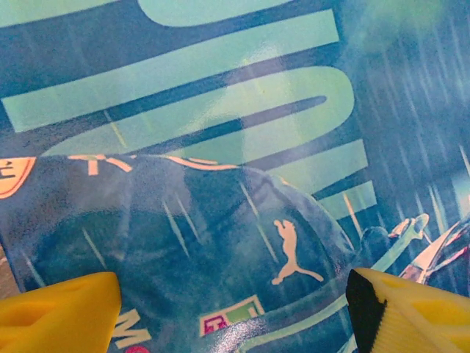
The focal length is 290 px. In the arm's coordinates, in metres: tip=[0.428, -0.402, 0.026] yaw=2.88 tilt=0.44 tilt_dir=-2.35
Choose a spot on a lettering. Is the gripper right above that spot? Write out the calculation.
Lettering: at (134, 336)
Where the gripper would land: (232, 279)
Offset right in the image ≈ -0.033 m
Offset up in the image ≈ -0.017 m
Image right, in the arm's axes = (cos(yaw), sin(yaw)) = (cos(2.88), sin(2.88)) = (-0.966, 0.259)
Image up, in the arm's axes = (-sin(yaw), cos(yaw)) = (-0.259, -0.966)
Move = offset right × image right + offset up × image up = -0.033 × (-0.966, 0.259) + (-0.017) × (-0.259, -0.966) = (0.036, 0.008) m
Target = tip + move = (0.428, -0.402) + (0.036, 0.008) = (0.464, -0.394) m
Length of the move = √(0.036² + 0.008²) = 0.037 m
Lined up (within 0.02 m)? 0.037 ≥ 0.02, so no
